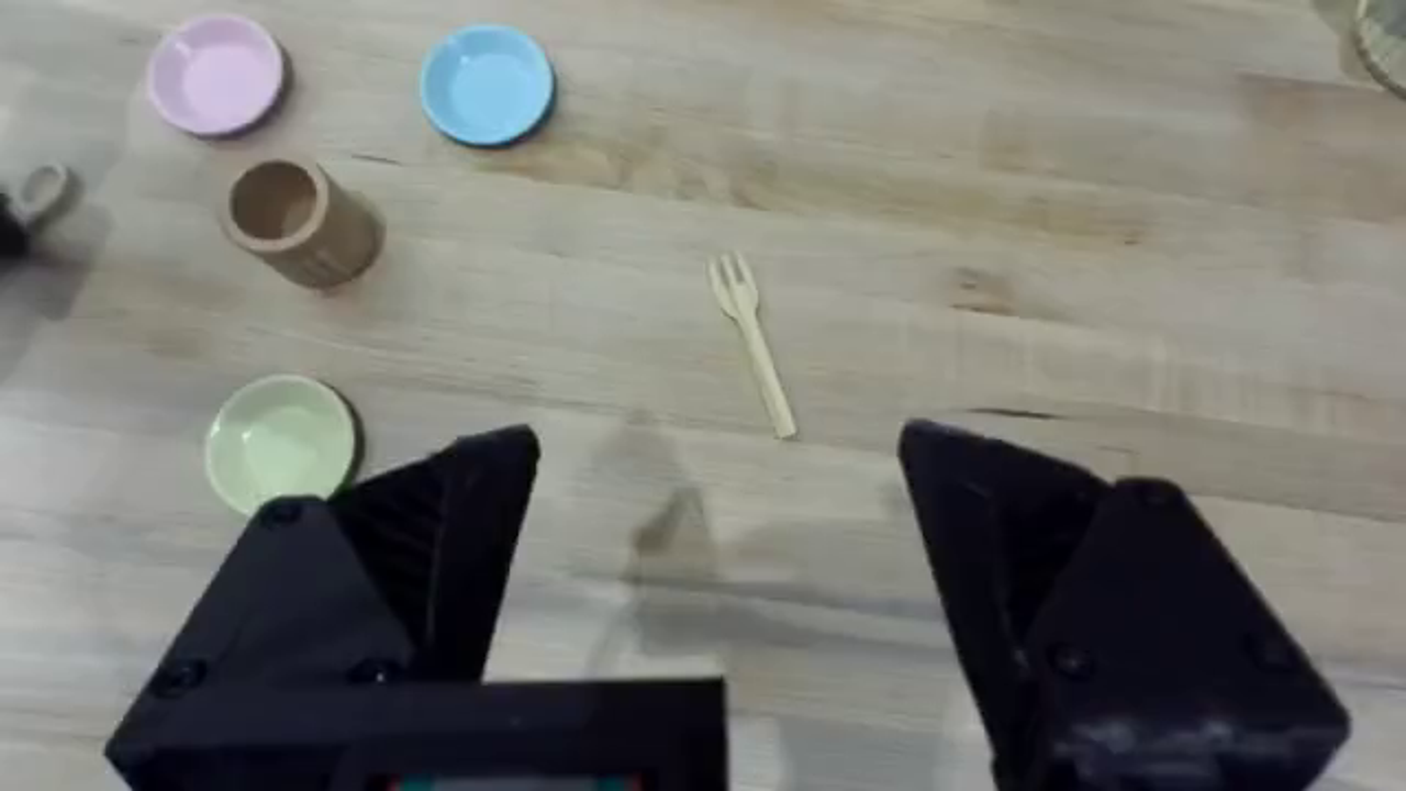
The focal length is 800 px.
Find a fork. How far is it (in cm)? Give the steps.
Location: (730, 273)
Edge pixels: (724, 256), (784, 437)
Size in pixels = sqrt((784 - 724)^2 + (437 - 256)^2) = 191 px
True size: about 11.2 cm
Depth = focal length * true size / size in pixels = 800 * 11.2 / 191 = 46.9 cm
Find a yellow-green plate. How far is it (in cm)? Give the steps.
Location: (280, 440)
Edge pixels: (205, 459), (354, 422)
Size in pixels = sqrt((354 - 205)^2 + (459 - 422)^2) = 154 px
True size: about 8.2 cm
Depth = focal length * true size / size in pixels = 800 * 8.2 / 154 = 42.6 cm
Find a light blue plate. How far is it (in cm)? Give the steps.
Location: (486, 78)
Edge pixels: (420, 86), (552, 86)
Size in pixels = 552 - 420 = 132 px
True size: about 7.8 cm
Depth = focal length * true size / size in pixels = 800 * 7.8 / 132 = 47.3 cm
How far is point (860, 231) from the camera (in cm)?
48.2
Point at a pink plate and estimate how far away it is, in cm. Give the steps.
Location: (216, 62)
Edge pixels: (148, 75), (282, 75)
Size in pixels = 282 - 148 = 134 px
True size: about 7.9 cm
Depth = focal length * true size / size in pixels = 800 * 7.9 / 134 = 47.2 cm
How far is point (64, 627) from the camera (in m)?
0.424
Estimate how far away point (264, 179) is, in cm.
42.7
